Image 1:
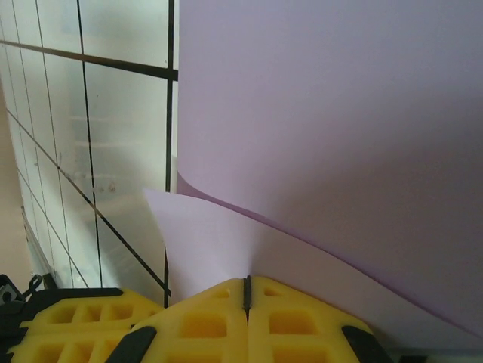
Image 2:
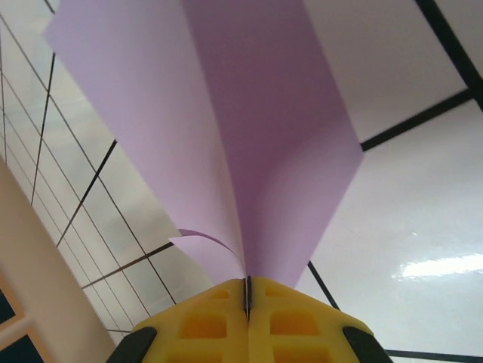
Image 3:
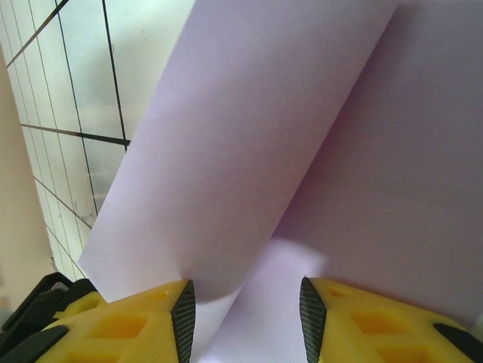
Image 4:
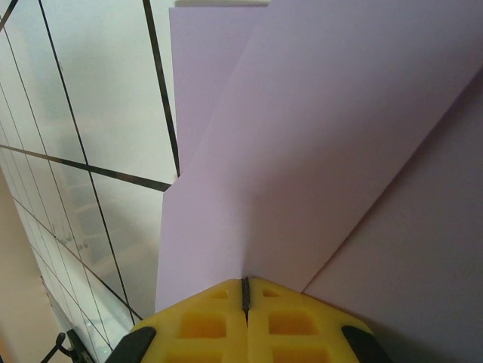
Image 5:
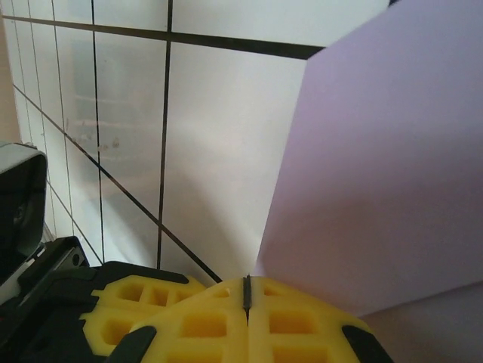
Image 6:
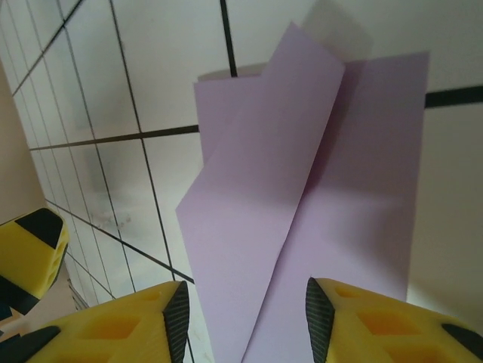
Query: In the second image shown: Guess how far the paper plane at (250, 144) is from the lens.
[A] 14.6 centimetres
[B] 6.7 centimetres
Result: A
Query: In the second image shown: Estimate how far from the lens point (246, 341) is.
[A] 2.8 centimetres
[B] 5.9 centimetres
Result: B
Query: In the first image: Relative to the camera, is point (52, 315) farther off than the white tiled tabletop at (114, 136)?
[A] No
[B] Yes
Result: A
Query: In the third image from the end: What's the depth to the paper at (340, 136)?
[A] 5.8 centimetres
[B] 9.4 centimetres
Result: A
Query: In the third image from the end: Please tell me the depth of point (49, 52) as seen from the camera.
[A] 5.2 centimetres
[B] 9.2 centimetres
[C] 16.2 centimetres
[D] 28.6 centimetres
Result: C
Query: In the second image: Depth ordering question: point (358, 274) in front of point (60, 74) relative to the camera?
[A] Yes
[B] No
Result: A
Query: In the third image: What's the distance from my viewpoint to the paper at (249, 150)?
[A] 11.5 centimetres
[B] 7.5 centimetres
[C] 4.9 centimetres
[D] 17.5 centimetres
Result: B
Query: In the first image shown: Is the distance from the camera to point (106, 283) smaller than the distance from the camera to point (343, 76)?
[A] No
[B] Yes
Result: A
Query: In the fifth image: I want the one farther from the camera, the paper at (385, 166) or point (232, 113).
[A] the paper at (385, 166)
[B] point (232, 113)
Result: B
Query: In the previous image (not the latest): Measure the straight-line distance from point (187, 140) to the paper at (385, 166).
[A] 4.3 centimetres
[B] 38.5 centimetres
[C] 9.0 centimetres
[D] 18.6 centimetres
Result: C
